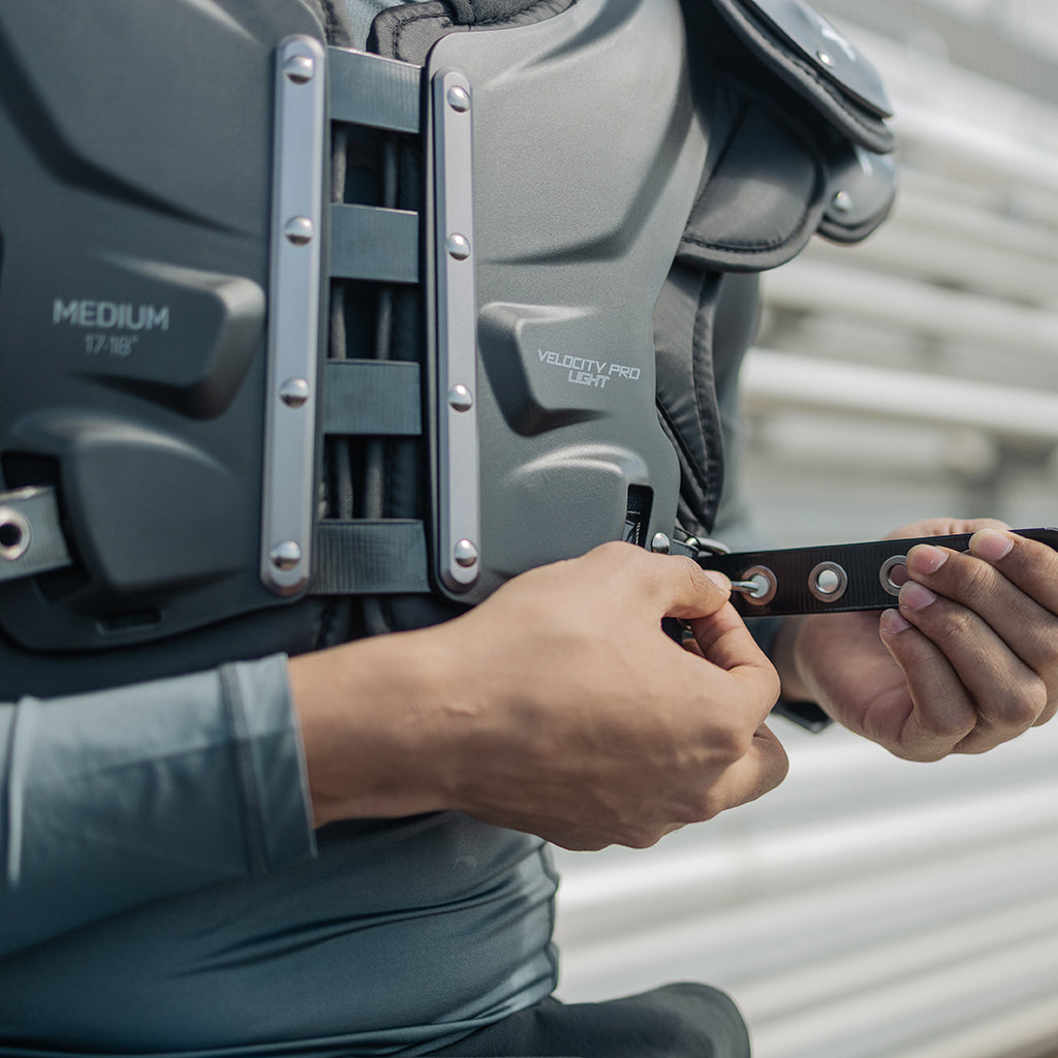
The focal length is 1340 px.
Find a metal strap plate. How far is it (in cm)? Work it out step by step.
Position in the image: (294, 315)
Opposite edges: (285, 595), (303, 36)
Apparent size = √((303 - 285)² + (595 - 36)²) = 559 px
Actual size ≈ 21.5 cm
Depth = focal length × actual size / apparent size = 1340 × 21.5 / 559 = 51.5 cm
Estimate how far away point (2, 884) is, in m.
0.441
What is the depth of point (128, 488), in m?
0.495
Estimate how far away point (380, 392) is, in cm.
53.3
